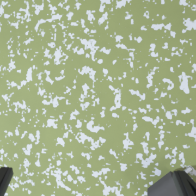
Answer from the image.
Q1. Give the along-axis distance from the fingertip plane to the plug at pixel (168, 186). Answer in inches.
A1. Approximately 2.9 in

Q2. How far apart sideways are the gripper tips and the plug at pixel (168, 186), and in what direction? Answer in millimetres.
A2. Right 69 mm

